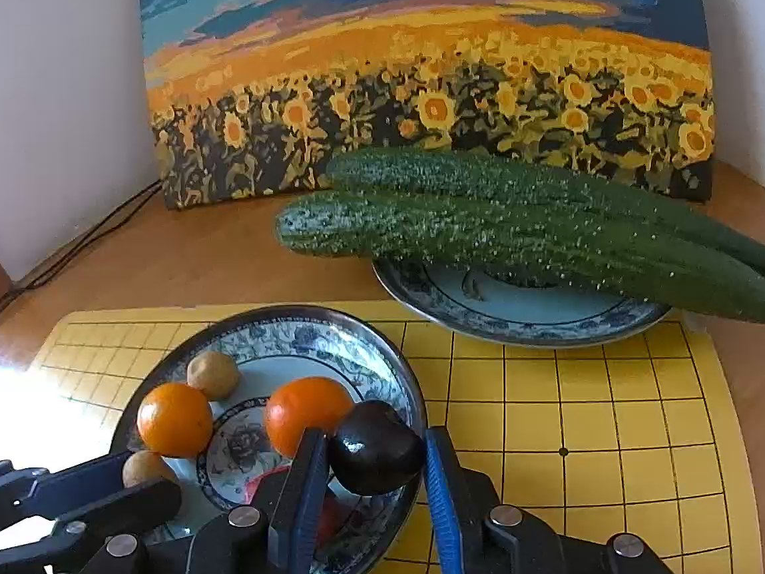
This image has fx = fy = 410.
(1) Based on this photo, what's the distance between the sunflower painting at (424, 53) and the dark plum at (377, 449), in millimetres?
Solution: About 271 mm
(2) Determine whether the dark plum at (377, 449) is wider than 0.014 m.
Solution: Yes
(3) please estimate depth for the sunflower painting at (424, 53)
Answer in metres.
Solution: About 0.245 m
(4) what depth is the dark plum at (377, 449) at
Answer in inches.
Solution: About 4.4 in
